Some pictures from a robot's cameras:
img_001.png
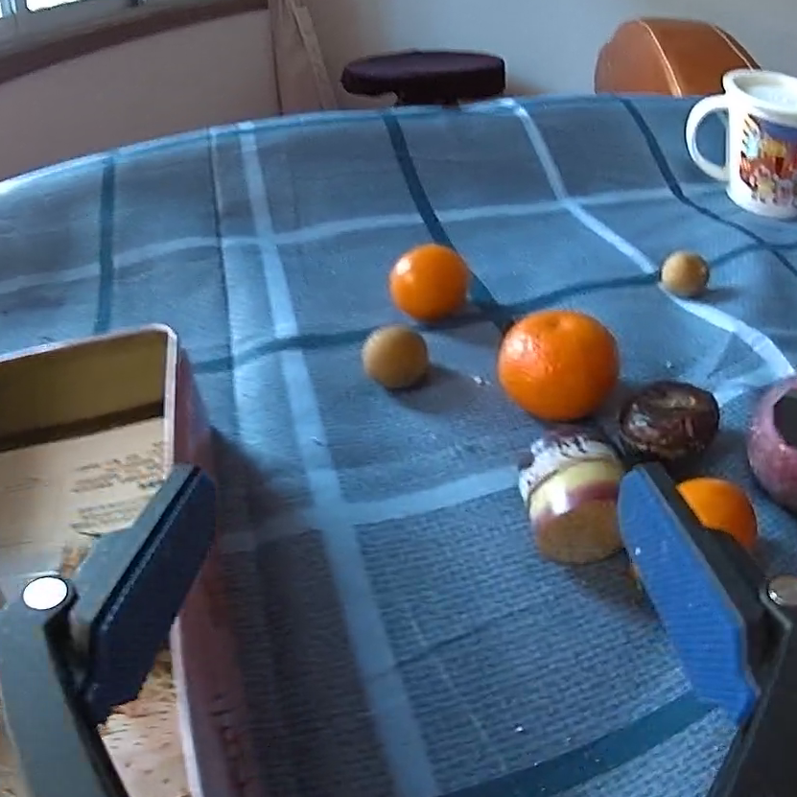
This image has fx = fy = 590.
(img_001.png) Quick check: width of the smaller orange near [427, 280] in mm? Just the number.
41

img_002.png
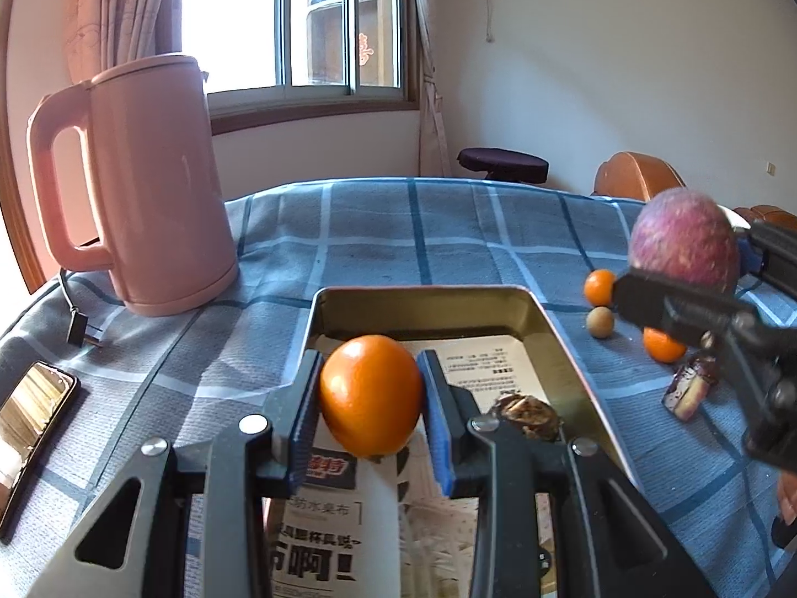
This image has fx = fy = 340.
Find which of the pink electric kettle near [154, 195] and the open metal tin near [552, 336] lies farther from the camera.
pink electric kettle

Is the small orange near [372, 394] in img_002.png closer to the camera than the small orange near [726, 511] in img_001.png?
yes

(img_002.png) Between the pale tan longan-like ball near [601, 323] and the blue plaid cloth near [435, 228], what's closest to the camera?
pale tan longan-like ball

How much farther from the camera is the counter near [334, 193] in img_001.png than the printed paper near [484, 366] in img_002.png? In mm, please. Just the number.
157

